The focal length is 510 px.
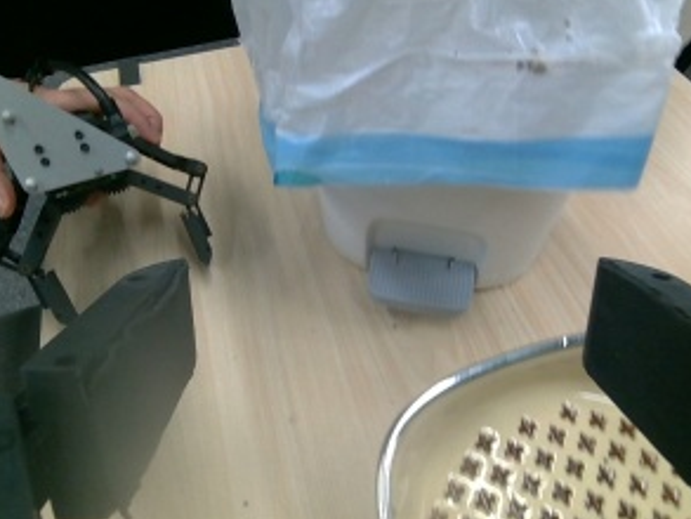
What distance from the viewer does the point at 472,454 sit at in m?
0.196

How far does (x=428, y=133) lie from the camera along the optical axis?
0.203 m

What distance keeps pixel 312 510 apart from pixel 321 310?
0.126 meters

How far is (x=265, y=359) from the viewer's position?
33.2 centimetres

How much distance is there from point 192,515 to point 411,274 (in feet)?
0.619

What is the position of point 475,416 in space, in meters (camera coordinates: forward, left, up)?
(0.198, -0.050, -0.060)

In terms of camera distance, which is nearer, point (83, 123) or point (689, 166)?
point (83, 123)

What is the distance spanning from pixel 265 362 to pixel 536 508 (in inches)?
7.50

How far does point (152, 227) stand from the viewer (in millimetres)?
398

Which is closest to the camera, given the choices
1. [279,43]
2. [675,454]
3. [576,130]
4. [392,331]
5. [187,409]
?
[675,454]

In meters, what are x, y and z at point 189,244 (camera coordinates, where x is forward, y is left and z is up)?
(0.388, 0.118, 0.012)

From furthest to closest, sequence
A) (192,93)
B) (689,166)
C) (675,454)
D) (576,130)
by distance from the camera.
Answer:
(192,93), (689,166), (576,130), (675,454)

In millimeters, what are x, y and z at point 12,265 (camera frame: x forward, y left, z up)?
(323, 211, -4)

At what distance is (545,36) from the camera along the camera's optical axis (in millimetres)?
172

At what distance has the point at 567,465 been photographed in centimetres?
19.3

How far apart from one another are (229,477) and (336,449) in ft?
0.202

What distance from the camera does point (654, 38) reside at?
0.160 meters

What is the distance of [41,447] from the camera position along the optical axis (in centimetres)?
6.1

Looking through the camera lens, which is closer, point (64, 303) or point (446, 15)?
point (446, 15)

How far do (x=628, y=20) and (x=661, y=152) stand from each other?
0.334 metres

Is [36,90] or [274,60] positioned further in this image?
[36,90]

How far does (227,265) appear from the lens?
0.376 m

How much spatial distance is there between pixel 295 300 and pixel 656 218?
0.936 ft
